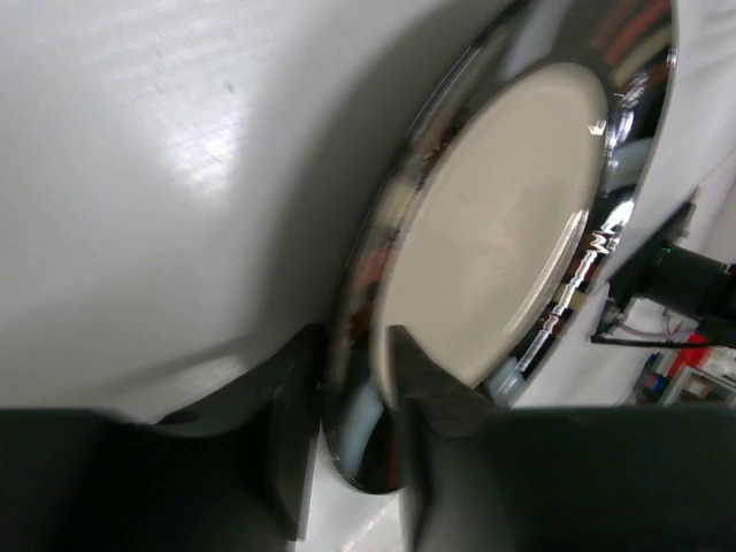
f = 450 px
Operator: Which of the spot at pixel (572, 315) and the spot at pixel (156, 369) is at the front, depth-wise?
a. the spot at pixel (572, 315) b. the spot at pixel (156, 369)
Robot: b. the spot at pixel (156, 369)
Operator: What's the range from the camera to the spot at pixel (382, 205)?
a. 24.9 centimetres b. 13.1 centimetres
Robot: b. 13.1 centimetres
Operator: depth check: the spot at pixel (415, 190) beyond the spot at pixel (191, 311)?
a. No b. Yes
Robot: b. Yes
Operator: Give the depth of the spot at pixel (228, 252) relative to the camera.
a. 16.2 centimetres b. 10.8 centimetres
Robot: b. 10.8 centimetres
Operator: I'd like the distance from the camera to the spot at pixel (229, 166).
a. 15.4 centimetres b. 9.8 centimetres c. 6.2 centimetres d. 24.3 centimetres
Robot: b. 9.8 centimetres
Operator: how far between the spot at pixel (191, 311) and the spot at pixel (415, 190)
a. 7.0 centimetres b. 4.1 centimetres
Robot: a. 7.0 centimetres
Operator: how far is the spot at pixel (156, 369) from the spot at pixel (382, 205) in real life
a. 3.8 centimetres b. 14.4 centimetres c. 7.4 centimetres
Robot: c. 7.4 centimetres
